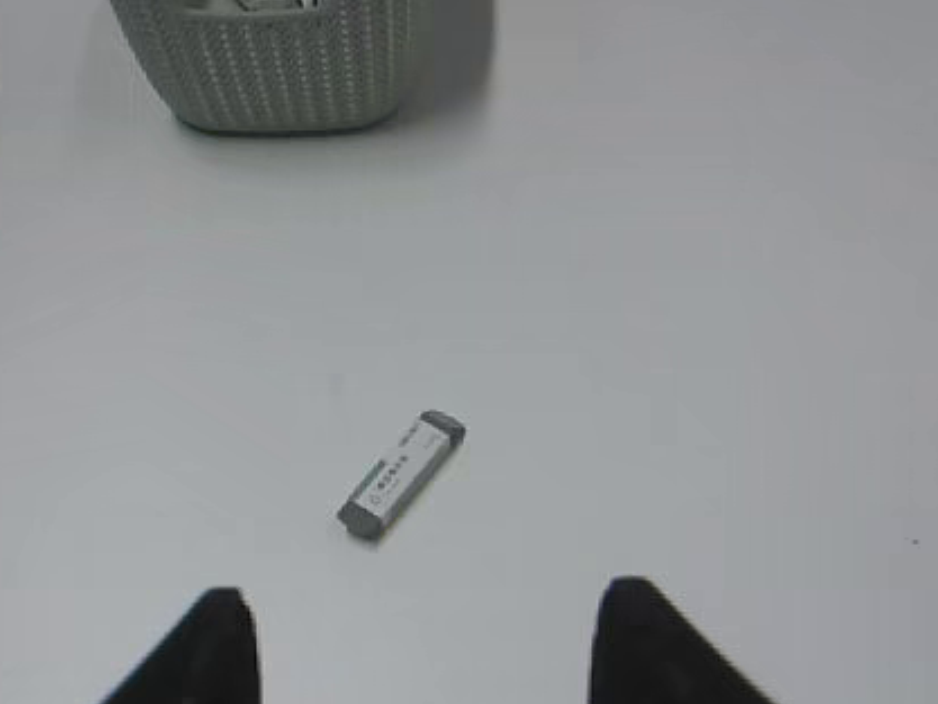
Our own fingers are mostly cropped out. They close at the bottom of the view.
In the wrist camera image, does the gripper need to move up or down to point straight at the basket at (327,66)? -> Up
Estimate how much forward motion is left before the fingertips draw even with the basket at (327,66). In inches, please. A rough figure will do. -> About 16 inches
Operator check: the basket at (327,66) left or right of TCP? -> Left
